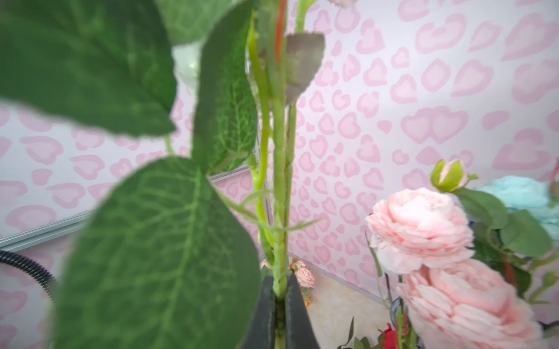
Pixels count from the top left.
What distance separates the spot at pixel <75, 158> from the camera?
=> approx. 487 millimeters
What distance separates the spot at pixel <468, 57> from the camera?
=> approx. 383 millimeters
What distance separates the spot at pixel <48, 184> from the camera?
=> approx. 459 millimeters
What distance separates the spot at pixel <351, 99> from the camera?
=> approx. 556 millimeters
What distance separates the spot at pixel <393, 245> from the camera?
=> approx. 164 millimeters
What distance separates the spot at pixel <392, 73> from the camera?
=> approx. 475 millimeters
